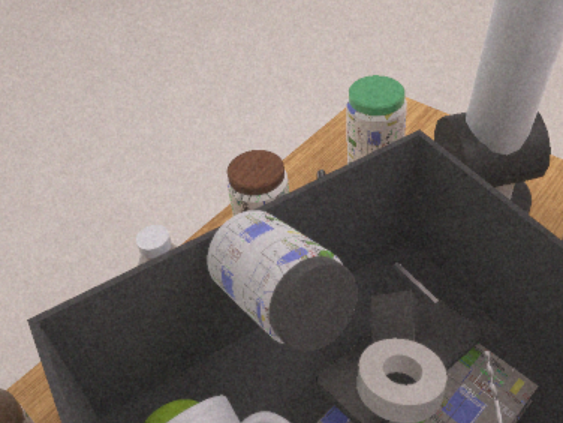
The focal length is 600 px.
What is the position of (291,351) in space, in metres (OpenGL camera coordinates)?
(0.011, -0.145, -0.643)

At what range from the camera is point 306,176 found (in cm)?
82.8

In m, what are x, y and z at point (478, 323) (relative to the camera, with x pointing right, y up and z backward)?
(0.213, -0.120, -0.642)

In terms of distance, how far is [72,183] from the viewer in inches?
82.96

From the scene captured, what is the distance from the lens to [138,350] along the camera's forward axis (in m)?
0.583

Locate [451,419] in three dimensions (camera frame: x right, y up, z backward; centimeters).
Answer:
(15.4, -18.6, -54.6)

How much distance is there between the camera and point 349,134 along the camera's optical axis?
2.533ft

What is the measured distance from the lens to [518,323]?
0.600 metres

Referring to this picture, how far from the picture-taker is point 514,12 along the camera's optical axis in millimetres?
497

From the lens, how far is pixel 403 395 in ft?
1.516

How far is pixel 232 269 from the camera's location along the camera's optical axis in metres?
0.491

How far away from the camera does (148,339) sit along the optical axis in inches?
22.89
